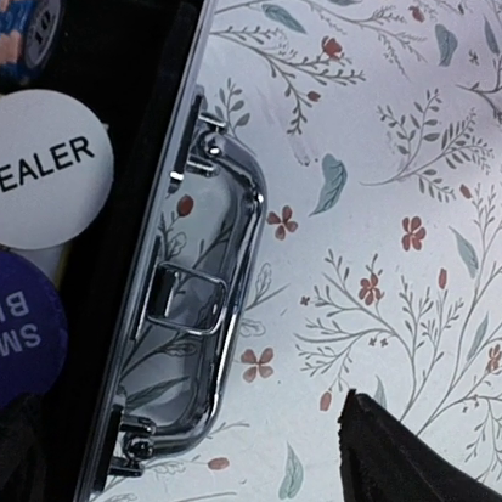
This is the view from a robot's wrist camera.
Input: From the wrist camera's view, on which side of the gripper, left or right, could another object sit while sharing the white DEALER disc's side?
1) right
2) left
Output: 2)
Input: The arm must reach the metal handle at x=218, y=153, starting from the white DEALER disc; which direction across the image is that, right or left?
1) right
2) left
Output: 1)
